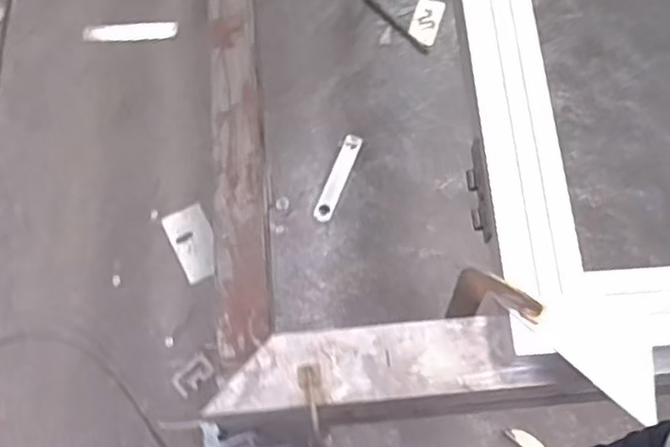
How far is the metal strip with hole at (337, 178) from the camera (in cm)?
160.5
